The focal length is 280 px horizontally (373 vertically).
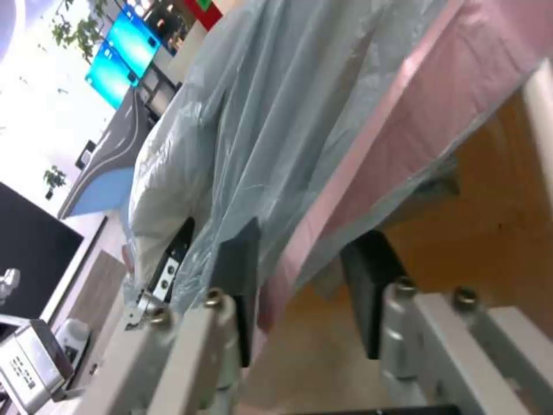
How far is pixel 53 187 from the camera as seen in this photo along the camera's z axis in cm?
395.0

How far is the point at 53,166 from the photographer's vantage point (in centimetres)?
391.4

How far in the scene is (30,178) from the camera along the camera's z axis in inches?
150.80

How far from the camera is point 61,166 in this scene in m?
3.956

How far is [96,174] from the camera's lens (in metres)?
3.897

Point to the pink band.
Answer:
[403,132]
